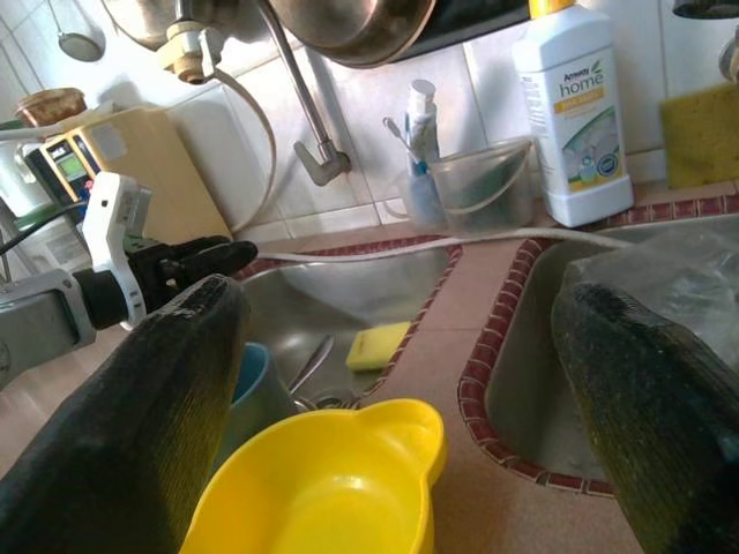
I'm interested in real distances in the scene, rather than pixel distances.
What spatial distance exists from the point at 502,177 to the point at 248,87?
43.9 centimetres

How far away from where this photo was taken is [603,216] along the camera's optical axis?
480 millimetres

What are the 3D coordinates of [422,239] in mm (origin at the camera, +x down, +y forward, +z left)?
(-42, 613, -70)

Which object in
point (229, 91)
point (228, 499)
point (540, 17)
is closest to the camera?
point (228, 499)

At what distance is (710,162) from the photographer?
0.461m

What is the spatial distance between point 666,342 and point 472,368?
292mm

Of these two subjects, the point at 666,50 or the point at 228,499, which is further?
the point at 666,50

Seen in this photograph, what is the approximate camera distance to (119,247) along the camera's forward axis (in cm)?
33.6

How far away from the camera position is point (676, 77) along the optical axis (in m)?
0.466

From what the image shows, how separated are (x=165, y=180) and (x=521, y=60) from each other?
580 millimetres

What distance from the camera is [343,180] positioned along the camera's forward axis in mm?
722

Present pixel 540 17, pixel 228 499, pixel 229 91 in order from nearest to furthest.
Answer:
pixel 228 499, pixel 540 17, pixel 229 91

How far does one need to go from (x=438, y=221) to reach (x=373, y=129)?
16.6cm

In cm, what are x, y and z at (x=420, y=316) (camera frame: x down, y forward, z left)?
(4.4, 44.7, -5.0)

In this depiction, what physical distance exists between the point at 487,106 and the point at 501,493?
0.456m

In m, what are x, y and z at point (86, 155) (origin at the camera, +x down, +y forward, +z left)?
(-0.174, 0.692, 0.425)

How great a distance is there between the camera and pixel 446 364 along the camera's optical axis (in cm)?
36.6

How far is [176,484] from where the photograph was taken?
6.5cm

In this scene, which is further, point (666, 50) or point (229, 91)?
point (229, 91)

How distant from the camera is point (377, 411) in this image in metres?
0.244

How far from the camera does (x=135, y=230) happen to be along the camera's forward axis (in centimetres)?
34.9

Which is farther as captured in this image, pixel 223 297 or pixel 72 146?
pixel 72 146

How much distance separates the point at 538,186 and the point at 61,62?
2.965 ft
